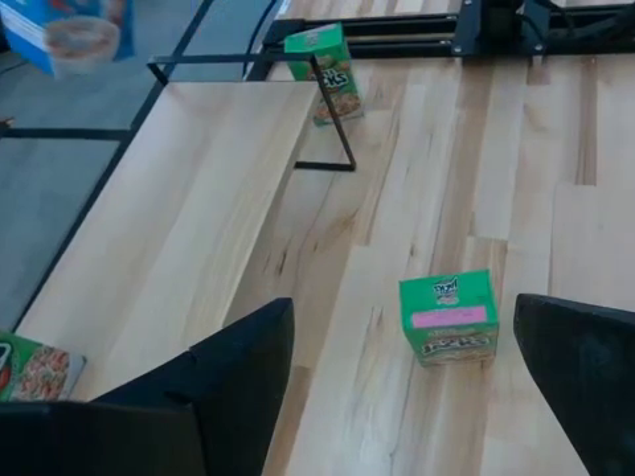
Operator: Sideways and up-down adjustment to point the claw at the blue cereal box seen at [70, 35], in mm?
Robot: 219 mm to the left, 91 mm up
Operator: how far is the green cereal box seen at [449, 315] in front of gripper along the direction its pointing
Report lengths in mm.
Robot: Around 187 mm
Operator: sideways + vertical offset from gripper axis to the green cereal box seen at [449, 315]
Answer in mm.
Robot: 53 mm to the right, 106 mm down
